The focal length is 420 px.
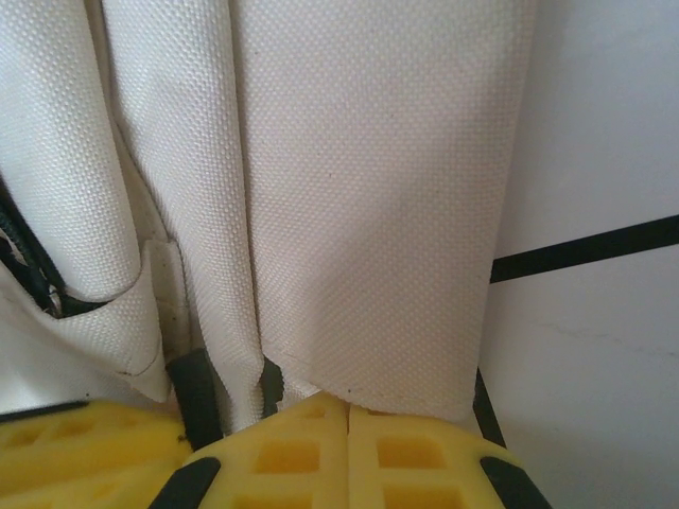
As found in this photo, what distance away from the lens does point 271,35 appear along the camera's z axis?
65 millimetres

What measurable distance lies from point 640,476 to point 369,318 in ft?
0.168

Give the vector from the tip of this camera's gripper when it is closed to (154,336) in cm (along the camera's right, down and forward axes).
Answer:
(-4.5, -1.6, 0.5)

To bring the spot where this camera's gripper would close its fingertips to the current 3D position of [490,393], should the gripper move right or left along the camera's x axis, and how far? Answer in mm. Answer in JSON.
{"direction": "right", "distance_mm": 27}

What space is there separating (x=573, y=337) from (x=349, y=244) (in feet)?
0.132

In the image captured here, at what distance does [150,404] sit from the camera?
109 millimetres

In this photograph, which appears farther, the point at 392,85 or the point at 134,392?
the point at 134,392

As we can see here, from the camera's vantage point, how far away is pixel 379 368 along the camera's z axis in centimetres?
7.6

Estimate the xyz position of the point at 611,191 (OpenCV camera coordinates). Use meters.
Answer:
(0.040, -0.010, 0.061)

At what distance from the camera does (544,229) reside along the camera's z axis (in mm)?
67

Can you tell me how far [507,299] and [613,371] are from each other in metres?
0.019

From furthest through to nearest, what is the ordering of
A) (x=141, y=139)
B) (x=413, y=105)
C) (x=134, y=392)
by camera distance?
(x=134, y=392) > (x=141, y=139) > (x=413, y=105)

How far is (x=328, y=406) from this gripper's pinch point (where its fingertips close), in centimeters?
1.4

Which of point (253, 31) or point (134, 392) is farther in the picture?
point (134, 392)

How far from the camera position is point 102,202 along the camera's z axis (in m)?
0.080

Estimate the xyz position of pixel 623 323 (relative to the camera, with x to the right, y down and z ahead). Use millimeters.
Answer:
(44, 10, 64)

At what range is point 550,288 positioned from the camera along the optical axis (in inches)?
2.71

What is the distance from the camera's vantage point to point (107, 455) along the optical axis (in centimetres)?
9.1

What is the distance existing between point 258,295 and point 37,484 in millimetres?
57

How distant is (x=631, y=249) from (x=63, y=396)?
13.5 centimetres

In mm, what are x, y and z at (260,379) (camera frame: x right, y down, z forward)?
(-19, 29, 100)

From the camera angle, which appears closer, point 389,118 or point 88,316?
point 389,118

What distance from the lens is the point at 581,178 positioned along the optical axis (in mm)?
63

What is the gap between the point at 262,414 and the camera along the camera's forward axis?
10.4cm

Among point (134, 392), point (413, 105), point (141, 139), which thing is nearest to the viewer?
point (413, 105)

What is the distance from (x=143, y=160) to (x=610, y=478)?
10.4 centimetres
